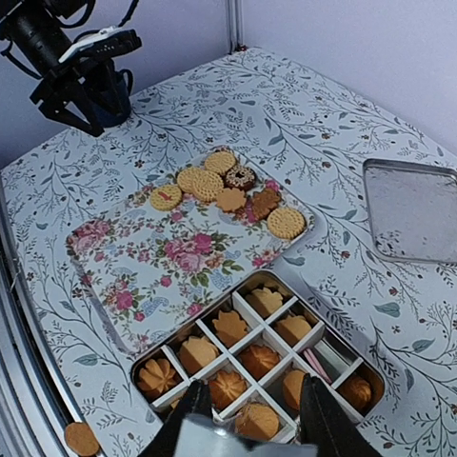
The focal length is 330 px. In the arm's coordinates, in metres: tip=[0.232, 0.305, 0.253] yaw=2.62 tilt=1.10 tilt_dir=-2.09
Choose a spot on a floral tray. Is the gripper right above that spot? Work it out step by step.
Floral tray: pixel (149, 264)
Going straight down, the gripper lands at: (261, 424)
Error right in the picture ~ -0.135 m
Error up in the picture ~ 0.191 m
Picture right, in the arm's axes = (cos(yaw), sin(yaw)) = (cos(2.62), sin(2.62)) = (-0.867, 0.498)
Picture up, in the arm's axes = (-sin(yaw), cos(yaw)) = (-0.498, -0.867)
Move = error right * picture right + error up * picture up = -0.135 * (-0.867, 0.498) + 0.191 * (-0.498, -0.867) = (0.022, -0.233) m
Target = tip + move = (0.232, 0.305) + (0.022, -0.233) = (0.254, 0.072) m
Distance to move = sqrt(0.022**2 + (-0.233)**2) = 0.234 m
Lined up (within 0.02 m)? 0.234 >= 0.02, so no
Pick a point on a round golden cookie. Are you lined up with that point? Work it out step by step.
Round golden cookie: pixel (285, 223)
Going straight down, the gripper lands at: (261, 424)
Error right in the picture ~ 0.037 m
Error up in the picture ~ 0.242 m
Picture right, in the arm's axes = (cos(yaw), sin(yaw)) = (cos(2.62), sin(2.62)) = (-0.867, 0.498)
Picture up, in the arm's axes = (-sin(yaw), cos(yaw)) = (-0.498, -0.867)
Move = error right * picture right + error up * picture up = 0.037 * (-0.867, 0.498) + 0.242 * (-0.498, -0.867) = (-0.153, -0.191) m
Target = tip + move = (0.232, 0.305) + (-0.153, -0.191) = (0.079, 0.114) m
Distance to move = sqrt((-0.153)**2 + (-0.191)**2) = 0.245 m
Lined up (within 0.02 m)? 0.245 >= 0.02, so no
